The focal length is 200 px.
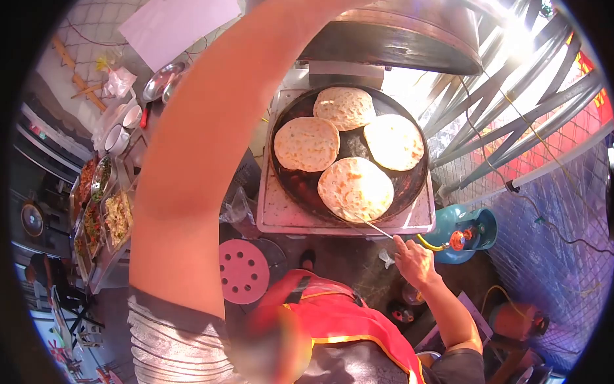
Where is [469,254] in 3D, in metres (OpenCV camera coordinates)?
(0.875, 0.339, 0.787)

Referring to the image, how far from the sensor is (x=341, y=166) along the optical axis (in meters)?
0.652

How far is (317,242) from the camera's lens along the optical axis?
1.261 metres

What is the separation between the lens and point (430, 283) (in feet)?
1.097

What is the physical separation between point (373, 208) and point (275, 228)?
12.33 inches

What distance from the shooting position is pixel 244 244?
877 millimetres

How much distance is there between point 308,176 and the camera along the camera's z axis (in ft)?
2.179

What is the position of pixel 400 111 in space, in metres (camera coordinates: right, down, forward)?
(0.370, -0.323, 0.695)

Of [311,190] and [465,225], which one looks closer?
[311,190]

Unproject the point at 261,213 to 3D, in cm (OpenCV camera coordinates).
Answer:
(-15.5, 7.3, 66.6)

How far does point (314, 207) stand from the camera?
614 millimetres

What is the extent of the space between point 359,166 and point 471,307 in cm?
105.2

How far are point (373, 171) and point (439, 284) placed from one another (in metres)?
0.419

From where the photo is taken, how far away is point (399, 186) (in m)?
0.628

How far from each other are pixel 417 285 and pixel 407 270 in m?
0.043

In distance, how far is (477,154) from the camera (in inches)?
32.14

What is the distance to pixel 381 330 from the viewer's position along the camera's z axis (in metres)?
0.209

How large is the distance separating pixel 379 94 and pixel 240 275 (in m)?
1.003

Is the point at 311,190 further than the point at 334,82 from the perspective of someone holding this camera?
No

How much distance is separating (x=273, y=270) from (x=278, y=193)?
0.747m
